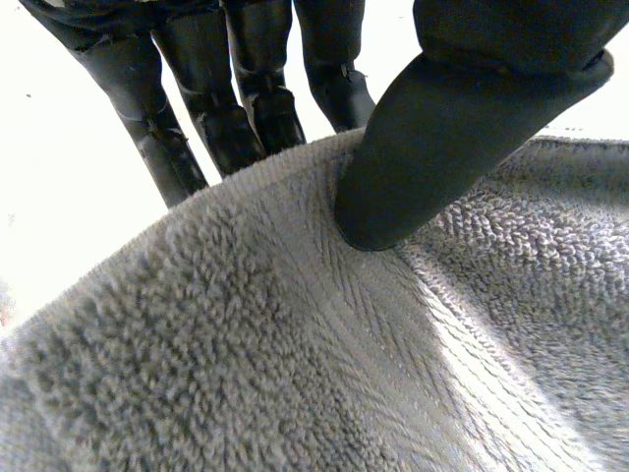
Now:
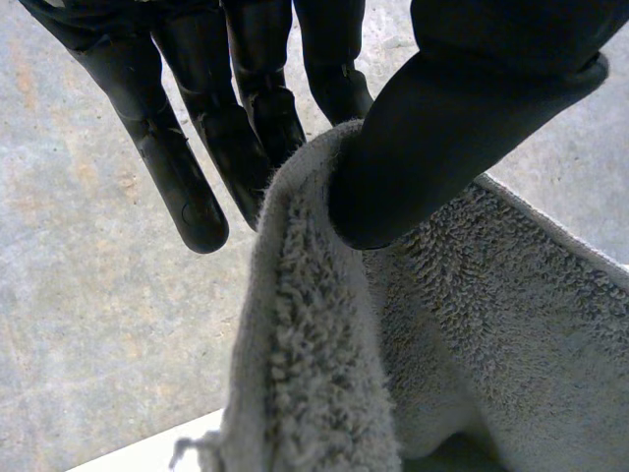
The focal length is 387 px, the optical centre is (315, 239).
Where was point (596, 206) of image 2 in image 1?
out of view
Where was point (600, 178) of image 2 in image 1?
out of view
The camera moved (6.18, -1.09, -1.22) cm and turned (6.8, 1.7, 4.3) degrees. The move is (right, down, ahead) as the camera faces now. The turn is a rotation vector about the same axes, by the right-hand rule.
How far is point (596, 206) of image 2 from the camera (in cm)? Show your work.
Match in image 1: out of view, so can't triangulate
Depth ≈ 91.9 cm
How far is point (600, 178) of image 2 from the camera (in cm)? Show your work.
Match in image 1: out of view, so can't triangulate
Depth ≈ 92.5 cm
